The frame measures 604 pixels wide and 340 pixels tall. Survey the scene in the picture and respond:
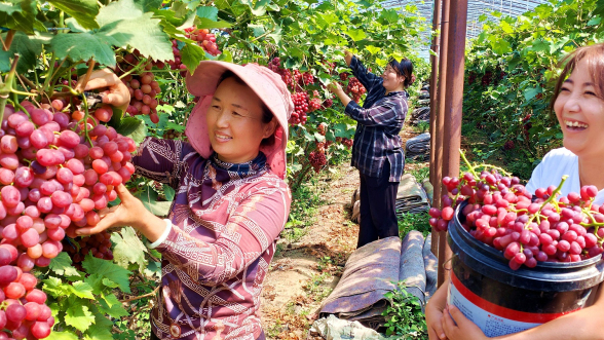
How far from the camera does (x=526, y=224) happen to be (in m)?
1.14

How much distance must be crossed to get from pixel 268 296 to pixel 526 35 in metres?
4.64

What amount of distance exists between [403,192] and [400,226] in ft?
3.65

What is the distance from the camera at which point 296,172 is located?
725cm

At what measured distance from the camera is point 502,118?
11.4 meters

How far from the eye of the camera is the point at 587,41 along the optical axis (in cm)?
420

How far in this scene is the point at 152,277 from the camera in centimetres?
387

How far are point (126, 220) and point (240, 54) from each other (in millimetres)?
3042

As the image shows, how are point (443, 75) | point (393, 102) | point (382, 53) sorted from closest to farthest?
point (443, 75)
point (393, 102)
point (382, 53)

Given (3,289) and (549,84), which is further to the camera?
(549,84)

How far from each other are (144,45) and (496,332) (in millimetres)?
1054

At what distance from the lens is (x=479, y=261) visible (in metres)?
1.23

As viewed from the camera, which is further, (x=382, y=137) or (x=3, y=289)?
(x=382, y=137)

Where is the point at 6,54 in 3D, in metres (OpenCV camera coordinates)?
(-0.50, -0.19, 0.89)

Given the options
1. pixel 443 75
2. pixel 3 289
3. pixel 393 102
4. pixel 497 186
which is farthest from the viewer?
pixel 393 102

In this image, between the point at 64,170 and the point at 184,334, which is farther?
the point at 184,334

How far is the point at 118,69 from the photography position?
1.31 m

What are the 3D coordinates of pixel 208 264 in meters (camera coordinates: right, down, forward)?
(-0.24, 0.24, 1.30)

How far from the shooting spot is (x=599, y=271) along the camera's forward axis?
1172 millimetres

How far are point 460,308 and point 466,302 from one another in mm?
43

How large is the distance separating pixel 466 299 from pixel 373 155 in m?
3.89

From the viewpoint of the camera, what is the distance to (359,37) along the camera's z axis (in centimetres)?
462

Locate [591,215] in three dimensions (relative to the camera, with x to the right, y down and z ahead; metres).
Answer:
(0.68, 0.11, 1.16)
